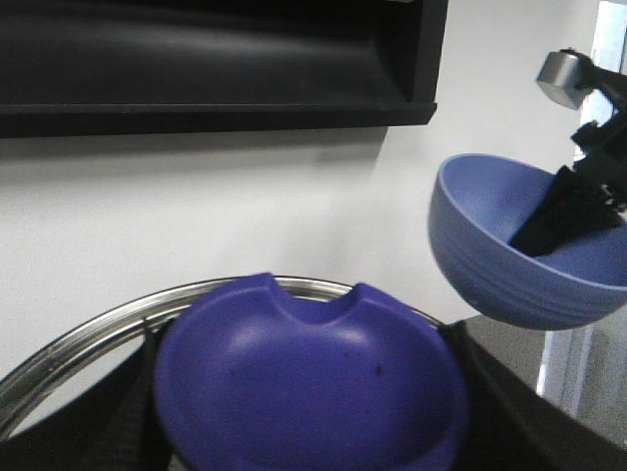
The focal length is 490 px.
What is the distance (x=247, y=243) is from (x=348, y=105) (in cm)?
18.1

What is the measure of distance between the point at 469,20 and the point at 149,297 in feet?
1.827

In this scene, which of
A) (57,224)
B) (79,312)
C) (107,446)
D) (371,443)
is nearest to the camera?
(107,446)

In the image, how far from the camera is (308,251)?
579 mm

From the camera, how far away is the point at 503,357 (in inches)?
25.89

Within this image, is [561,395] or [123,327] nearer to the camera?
[123,327]

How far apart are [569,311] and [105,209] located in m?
0.378

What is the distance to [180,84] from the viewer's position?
39.9 centimetres

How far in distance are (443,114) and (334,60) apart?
0.202 m

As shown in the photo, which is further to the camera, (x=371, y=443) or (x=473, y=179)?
(x=473, y=179)

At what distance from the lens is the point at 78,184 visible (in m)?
0.431

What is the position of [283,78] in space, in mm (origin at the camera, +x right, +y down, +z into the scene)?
(-27, -144, 450)

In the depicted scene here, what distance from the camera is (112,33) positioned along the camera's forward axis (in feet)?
1.230

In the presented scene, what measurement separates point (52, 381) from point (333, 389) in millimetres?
105

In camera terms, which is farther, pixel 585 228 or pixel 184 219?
pixel 184 219

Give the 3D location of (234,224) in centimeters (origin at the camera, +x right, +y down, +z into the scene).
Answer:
(-8.3, -1.1, 52.1)

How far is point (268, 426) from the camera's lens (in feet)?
0.293

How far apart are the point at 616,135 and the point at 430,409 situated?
0.311m

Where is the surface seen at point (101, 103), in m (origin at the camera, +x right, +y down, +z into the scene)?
(-0.157, -0.098, 0.366)

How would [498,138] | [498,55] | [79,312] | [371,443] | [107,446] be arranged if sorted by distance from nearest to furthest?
[107,446]
[371,443]
[79,312]
[498,55]
[498,138]

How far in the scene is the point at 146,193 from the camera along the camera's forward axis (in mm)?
464

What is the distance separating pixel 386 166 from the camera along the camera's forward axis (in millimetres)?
603

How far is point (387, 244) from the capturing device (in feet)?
2.094
